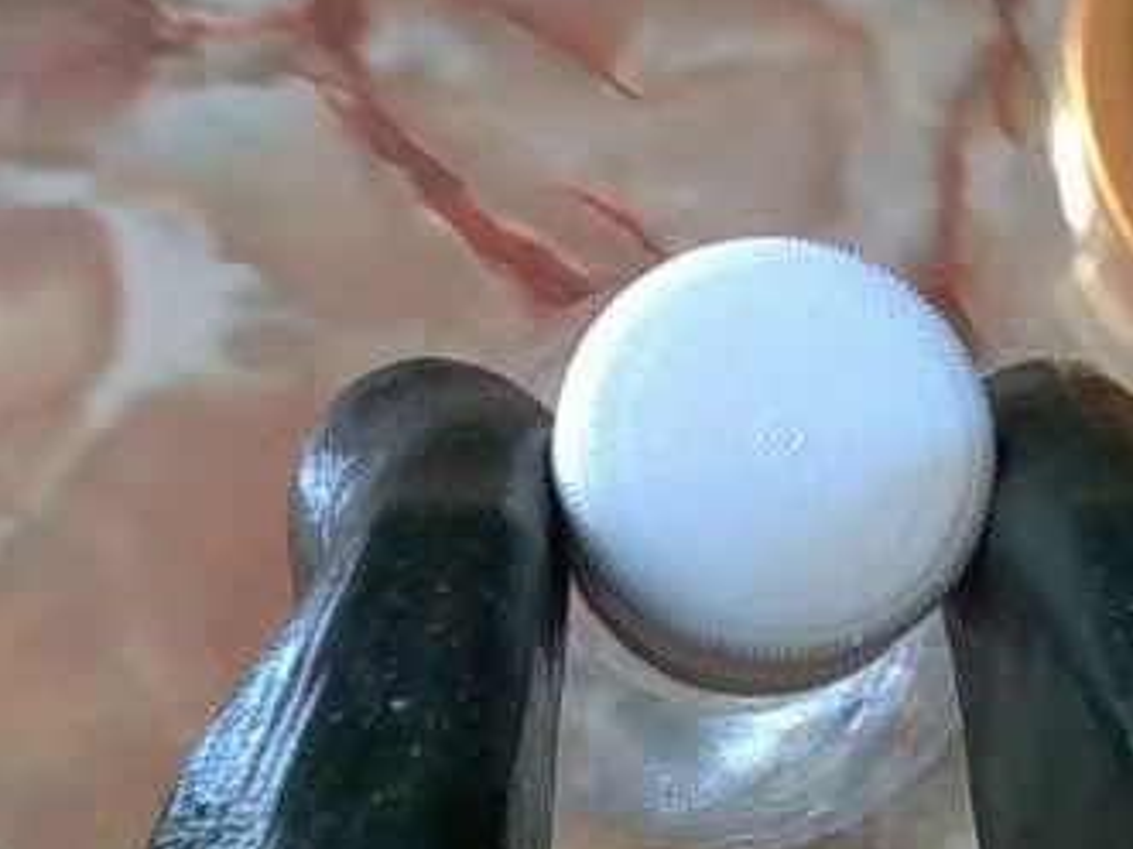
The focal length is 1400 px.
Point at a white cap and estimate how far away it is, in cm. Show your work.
Location: (768, 422)
Edges: (717, 244), (833, 677)
Apparent span = √((833 - 717)² + (677 - 244)²) = 448 px
True span ≈ 2.9 cm
Depth = focal length · true span / apparent span = 1400 · 2.9 / 448 = 9.1 cm
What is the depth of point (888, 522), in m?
0.09
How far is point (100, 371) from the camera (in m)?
0.25
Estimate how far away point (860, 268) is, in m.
0.09
